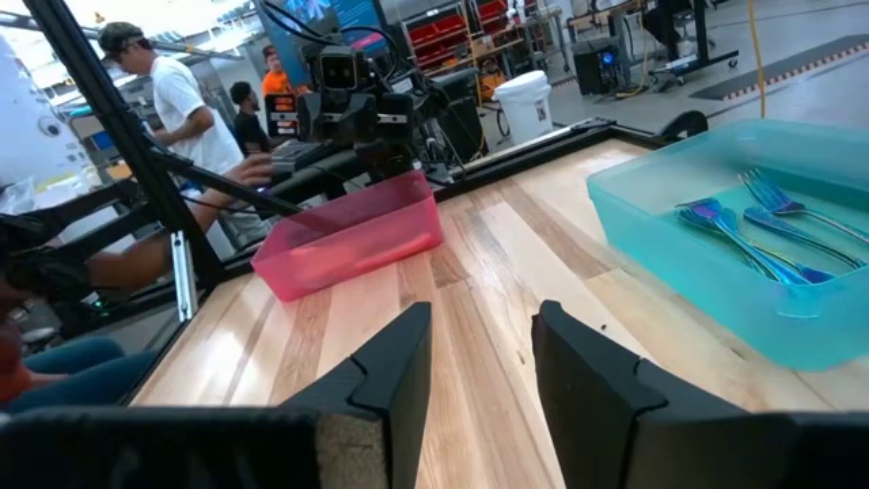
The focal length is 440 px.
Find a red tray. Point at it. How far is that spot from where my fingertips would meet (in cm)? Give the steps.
Where the fingertips would meet: pixel (480, 321), depth ~ 10.9 cm
Red tray: pixel (375, 226), depth ~ 57.6 cm
Ahead = object depth - fingertip depth = 57.6 - 10.9 = 46.7 cm
Right of the fingertips ~ -9.1 cm
Down from the fingertips ~ -4.5 cm
Distance = sqrt(ahead**2 + right**2 + down**2) = sqrt(46.7**2 + (-9.1)**2 + (-4.5)**2) = 47.8 cm
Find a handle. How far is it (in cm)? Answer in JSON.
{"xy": [831, 222], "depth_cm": 34.8}
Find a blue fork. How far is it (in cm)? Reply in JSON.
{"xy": [767, 194], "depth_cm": 41.6}
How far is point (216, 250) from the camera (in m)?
0.845
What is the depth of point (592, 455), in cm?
7.2
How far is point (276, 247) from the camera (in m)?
0.681
